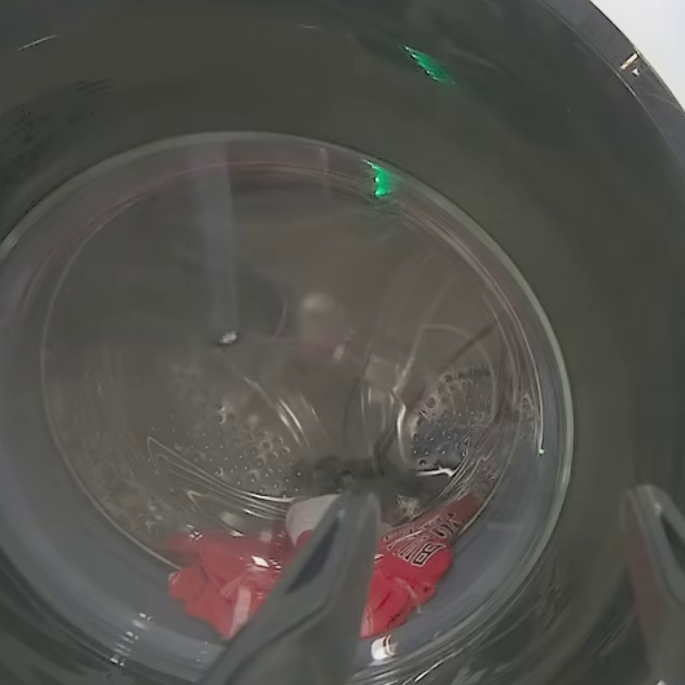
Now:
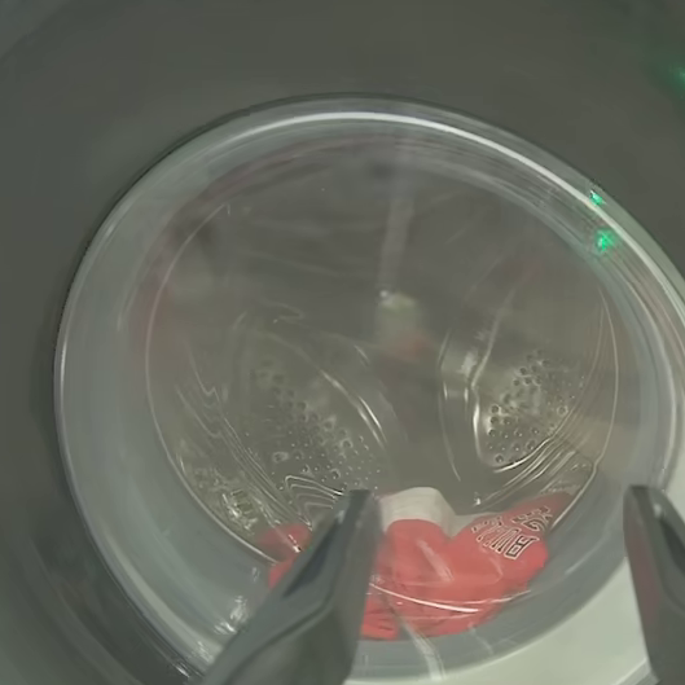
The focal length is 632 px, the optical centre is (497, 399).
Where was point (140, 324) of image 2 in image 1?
[31, 325]
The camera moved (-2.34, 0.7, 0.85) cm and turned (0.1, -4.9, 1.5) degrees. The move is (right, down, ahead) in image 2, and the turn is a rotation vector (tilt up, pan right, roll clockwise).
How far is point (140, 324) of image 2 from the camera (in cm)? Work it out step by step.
Same point in image 1: (31, 325)
Lens distortion: too large to triangulate
Depth ~ 31.0 cm
